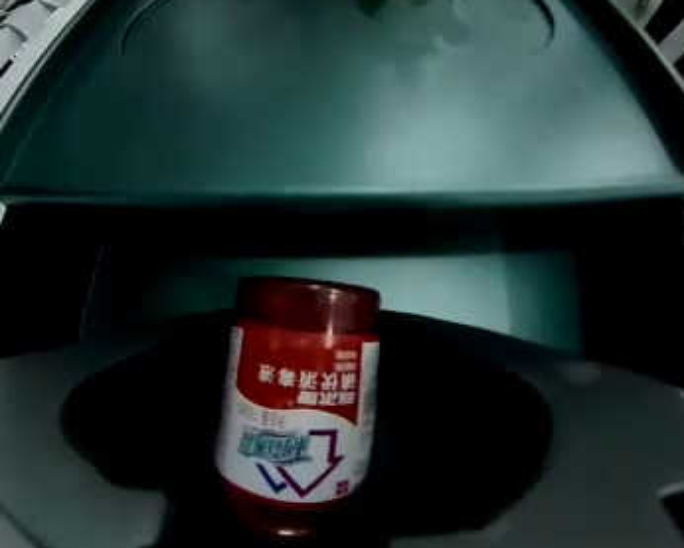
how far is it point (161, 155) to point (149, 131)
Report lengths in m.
Roughly 0.011 m
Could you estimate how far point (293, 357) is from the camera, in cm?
Roughly 7.5 cm
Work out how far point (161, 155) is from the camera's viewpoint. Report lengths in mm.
Roughly 64 mm
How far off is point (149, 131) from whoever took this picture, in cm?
Roughly 6.6 cm
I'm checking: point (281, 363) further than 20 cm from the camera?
No
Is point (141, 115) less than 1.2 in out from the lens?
No
